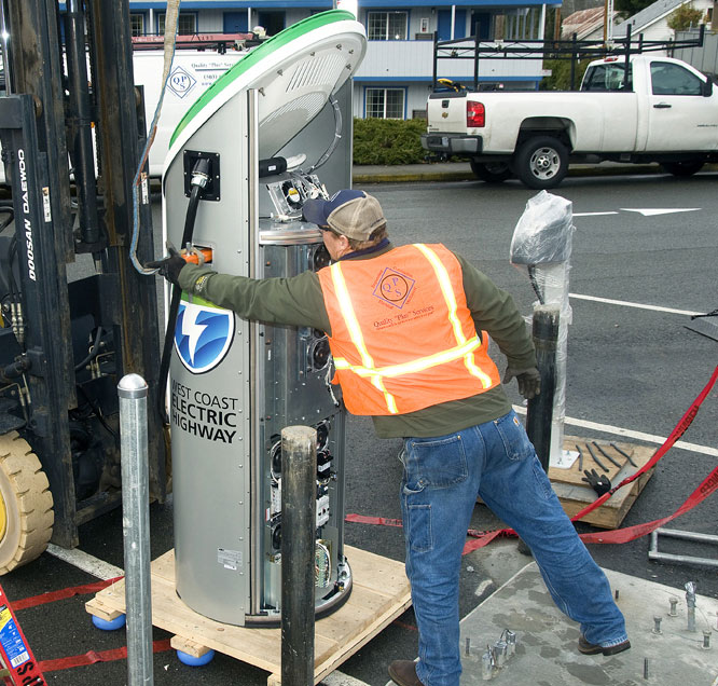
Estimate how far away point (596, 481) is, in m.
5.059
